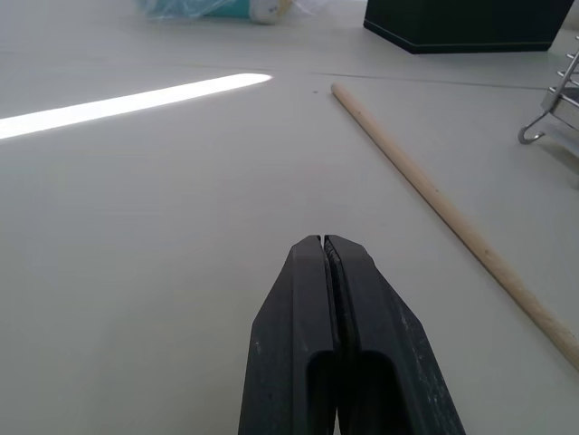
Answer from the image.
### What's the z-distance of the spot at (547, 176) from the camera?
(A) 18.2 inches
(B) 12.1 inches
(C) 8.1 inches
(C)

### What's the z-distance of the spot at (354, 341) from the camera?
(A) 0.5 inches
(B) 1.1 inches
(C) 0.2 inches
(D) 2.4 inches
(D)

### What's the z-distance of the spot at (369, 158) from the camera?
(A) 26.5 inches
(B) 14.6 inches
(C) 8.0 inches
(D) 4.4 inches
(C)

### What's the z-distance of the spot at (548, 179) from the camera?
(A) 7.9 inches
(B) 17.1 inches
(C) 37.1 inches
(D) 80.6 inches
(A)

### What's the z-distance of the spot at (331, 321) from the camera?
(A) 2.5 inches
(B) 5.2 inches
(A)

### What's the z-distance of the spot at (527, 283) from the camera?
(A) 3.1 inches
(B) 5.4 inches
(B)

